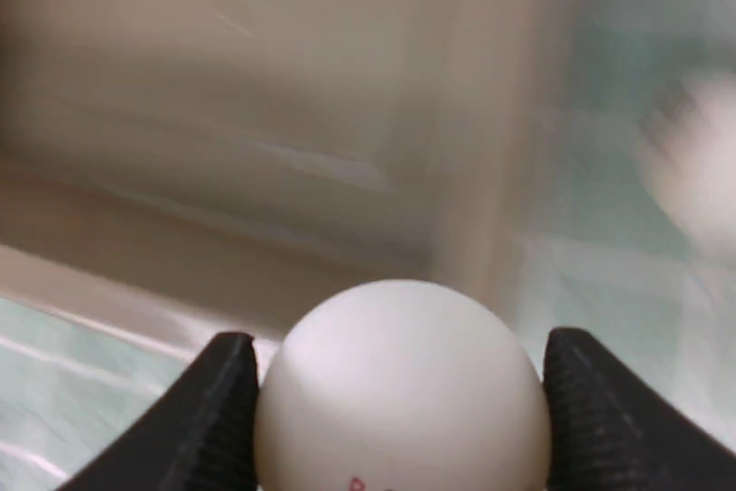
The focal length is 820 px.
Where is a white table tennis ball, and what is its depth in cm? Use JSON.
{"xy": [405, 406], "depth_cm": 9.1}
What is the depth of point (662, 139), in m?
0.28
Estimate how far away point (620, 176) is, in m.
0.28
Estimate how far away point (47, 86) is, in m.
0.38
